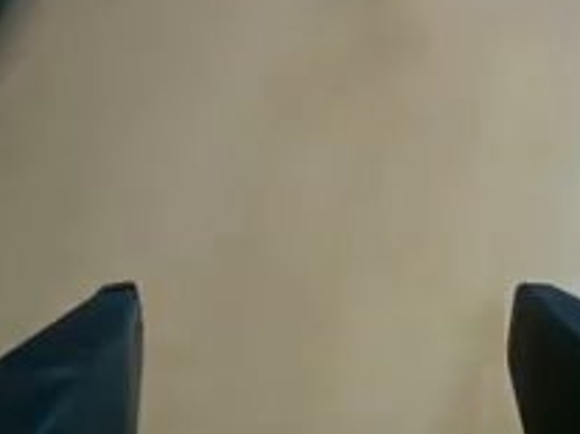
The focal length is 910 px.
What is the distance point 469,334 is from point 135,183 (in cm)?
12.0

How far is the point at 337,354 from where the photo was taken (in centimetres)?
27.9

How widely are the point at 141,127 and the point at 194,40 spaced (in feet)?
0.099

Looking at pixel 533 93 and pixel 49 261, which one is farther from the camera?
pixel 533 93

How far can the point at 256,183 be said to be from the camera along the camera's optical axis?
0.268 metres

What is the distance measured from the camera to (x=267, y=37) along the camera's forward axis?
10.60 inches

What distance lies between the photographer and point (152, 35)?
0.835ft

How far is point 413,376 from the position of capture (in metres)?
0.291

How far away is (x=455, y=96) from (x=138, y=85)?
10.5 cm

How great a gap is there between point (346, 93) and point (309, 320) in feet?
0.230

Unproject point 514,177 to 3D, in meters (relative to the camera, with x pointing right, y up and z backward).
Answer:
(0.073, 0.013, -0.306)

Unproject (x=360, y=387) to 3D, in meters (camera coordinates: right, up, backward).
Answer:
(0.021, -0.052, -0.283)

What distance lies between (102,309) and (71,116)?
0.159 meters

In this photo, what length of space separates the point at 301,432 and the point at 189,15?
0.418ft

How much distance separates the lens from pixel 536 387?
0.316ft

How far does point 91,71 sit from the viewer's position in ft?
0.811

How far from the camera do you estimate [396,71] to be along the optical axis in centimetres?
28.7

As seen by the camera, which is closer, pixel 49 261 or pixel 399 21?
pixel 49 261

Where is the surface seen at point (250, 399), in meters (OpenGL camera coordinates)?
(-0.012, -0.053, -0.268)

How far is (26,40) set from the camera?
0.240 meters
